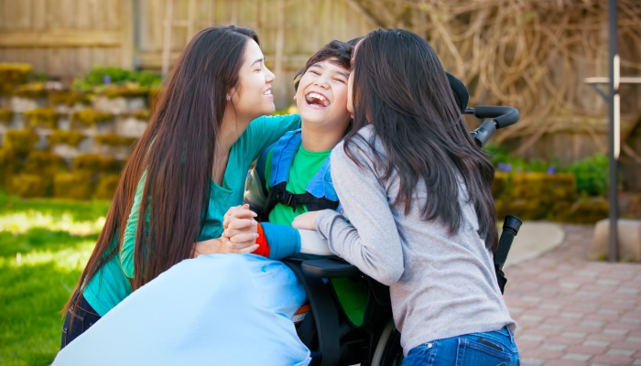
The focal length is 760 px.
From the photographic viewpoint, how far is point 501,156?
26.3ft

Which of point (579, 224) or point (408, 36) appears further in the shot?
point (579, 224)

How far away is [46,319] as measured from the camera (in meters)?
4.11

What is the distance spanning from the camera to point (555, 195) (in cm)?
730

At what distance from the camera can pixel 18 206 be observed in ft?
23.9

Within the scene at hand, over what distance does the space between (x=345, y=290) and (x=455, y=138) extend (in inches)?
22.6

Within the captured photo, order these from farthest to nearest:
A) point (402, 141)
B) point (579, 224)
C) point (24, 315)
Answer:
point (579, 224), point (24, 315), point (402, 141)

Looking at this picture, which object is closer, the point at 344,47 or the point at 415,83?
the point at 415,83

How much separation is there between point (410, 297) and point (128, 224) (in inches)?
36.2

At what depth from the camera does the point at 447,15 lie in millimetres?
7988

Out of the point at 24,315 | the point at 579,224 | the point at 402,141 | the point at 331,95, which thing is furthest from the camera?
the point at 579,224

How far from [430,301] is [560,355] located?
206cm

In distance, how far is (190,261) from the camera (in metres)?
2.15

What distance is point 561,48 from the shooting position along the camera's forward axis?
7914 millimetres

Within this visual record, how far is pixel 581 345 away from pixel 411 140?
2353 mm

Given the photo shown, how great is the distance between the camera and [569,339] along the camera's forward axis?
411 centimetres

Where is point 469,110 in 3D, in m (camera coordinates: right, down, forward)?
(0.54, -0.26, 2.76)

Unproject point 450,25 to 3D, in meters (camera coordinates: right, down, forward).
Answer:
(1.40, -1.70, 8.21)

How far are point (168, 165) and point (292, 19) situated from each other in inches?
262

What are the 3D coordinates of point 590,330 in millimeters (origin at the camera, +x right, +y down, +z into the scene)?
(1505, 826, 4262)

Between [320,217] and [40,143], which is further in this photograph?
[40,143]

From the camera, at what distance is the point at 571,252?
6.11m

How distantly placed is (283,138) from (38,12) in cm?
798
